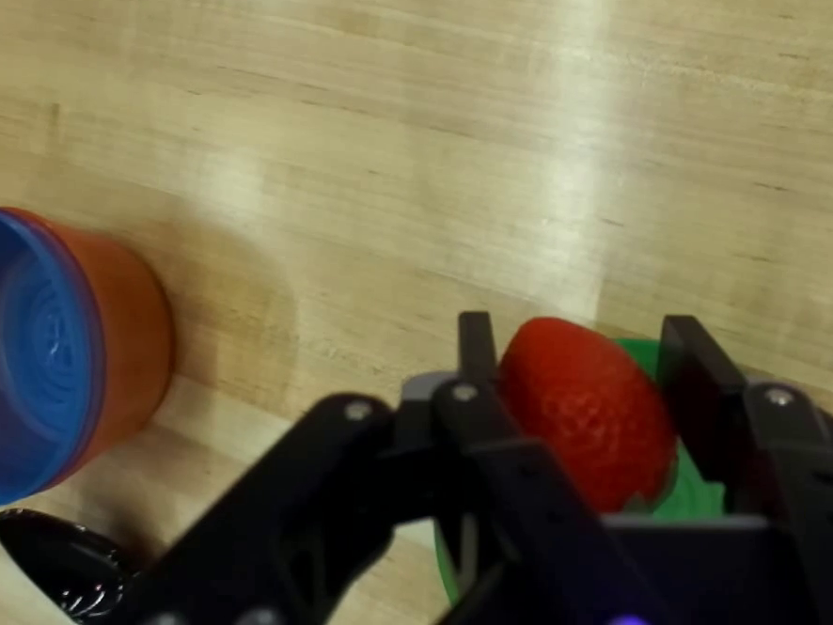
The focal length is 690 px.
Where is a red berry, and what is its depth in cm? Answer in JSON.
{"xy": [589, 414], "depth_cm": 14.5}
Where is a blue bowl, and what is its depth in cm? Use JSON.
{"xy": [44, 343], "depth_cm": 31.6}
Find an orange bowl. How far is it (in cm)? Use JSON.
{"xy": [137, 333], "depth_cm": 28.1}
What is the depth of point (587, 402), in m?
0.146
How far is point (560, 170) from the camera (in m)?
0.245
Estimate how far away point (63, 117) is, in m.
0.329
